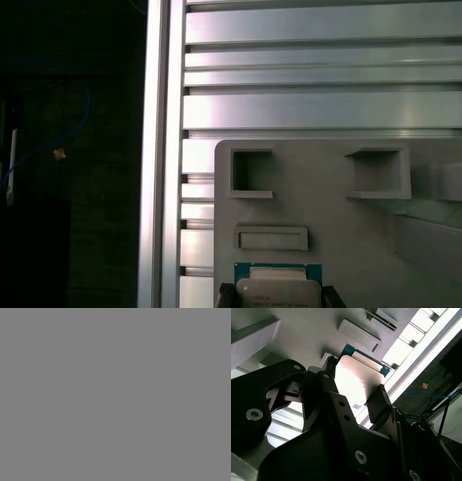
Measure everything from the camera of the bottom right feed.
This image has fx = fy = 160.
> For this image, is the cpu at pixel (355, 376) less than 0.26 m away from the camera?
yep
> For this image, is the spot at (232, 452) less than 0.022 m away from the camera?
nope
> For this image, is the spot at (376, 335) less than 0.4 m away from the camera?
yep
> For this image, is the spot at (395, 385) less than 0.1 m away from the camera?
nope
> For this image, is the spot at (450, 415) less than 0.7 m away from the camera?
nope
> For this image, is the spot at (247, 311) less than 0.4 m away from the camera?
yep
